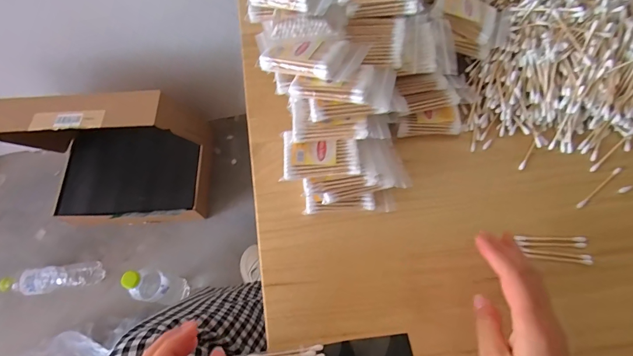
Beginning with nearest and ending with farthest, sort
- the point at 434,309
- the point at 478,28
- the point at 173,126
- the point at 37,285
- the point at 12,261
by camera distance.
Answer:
the point at 434,309
the point at 478,28
the point at 173,126
the point at 37,285
the point at 12,261

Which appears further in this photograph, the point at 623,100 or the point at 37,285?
the point at 37,285

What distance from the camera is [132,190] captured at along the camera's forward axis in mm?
889

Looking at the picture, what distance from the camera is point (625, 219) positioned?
1.206ft

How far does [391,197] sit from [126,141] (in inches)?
30.87

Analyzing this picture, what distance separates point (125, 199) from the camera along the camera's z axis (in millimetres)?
879

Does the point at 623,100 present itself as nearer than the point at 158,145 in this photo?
Yes

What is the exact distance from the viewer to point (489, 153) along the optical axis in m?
0.399

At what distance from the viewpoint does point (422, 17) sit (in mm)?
363

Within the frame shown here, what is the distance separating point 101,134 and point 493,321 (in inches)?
38.02

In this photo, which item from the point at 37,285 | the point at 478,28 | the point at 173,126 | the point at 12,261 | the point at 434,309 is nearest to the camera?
the point at 434,309

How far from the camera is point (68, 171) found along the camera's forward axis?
89.1 centimetres

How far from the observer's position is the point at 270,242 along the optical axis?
36.6cm

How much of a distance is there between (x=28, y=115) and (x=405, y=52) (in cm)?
72.0

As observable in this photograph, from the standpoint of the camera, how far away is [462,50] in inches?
16.15

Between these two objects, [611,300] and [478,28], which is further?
[478,28]

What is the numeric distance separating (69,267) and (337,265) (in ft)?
2.660

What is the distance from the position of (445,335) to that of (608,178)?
10.05 inches

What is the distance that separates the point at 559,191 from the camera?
38.1cm

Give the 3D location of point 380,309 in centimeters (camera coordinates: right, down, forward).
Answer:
(6.2, 12.7, 33.8)

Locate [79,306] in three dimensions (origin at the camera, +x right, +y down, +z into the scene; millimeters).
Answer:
(-572, 309, 846)

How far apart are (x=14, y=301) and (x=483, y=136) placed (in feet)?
3.612

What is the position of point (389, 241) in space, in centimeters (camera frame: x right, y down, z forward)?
(7.5, 6.6, 36.0)
